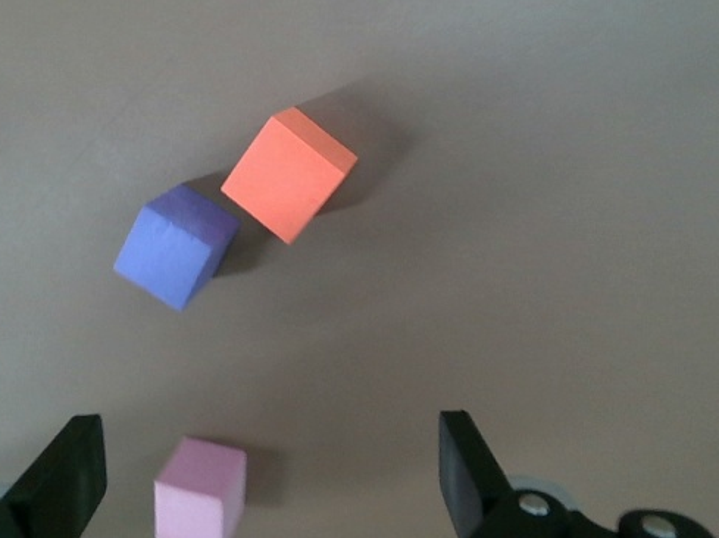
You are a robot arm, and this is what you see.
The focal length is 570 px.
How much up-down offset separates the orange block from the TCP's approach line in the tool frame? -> 6.0 centimetres up
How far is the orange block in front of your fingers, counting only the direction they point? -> 21.1 centimetres
